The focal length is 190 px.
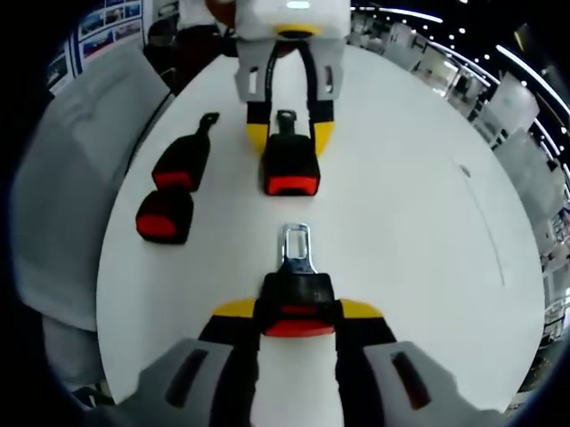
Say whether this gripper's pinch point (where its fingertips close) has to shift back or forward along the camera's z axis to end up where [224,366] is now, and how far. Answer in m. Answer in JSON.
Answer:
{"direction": "back", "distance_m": 0.080}

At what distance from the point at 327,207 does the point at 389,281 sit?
0.093 meters

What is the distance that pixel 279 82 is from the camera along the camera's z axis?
32.7cm

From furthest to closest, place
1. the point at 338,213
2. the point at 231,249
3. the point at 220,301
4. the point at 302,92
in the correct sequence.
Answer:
the point at 302,92 → the point at 338,213 → the point at 231,249 → the point at 220,301

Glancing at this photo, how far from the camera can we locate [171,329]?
0.111 metres

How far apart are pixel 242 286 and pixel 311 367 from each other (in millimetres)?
85

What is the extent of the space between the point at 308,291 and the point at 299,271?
22 mm

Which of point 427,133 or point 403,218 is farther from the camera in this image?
point 427,133

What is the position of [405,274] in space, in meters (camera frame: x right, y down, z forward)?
(0.111, 0.054, 0.153)

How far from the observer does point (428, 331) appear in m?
0.124

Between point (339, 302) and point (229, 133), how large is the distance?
0.758 ft

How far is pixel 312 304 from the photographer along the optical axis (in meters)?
0.112

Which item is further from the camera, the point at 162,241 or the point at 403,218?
the point at 403,218

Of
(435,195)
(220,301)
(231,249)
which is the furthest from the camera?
(435,195)

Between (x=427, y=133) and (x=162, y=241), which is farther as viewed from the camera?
(x=427, y=133)

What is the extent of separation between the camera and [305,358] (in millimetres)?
115

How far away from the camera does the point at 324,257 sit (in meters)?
0.156

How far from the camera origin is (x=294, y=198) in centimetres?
18.1

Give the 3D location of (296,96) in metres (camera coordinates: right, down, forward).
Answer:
(0.010, -0.224, 0.293)

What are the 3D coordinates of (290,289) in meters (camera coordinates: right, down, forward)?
(0.000, 0.047, 0.119)

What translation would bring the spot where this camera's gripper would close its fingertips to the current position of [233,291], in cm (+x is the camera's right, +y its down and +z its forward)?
(-4.9, -0.5, 1.0)

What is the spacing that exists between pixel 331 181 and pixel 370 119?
7.41 inches

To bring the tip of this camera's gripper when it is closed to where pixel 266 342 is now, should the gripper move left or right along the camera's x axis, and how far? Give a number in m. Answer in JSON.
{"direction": "left", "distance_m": 0.022}

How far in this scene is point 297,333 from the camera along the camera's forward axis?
0.351 feet

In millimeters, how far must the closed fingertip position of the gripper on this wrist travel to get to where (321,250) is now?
53

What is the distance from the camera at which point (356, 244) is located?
164 millimetres

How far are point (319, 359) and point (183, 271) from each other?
0.430 ft
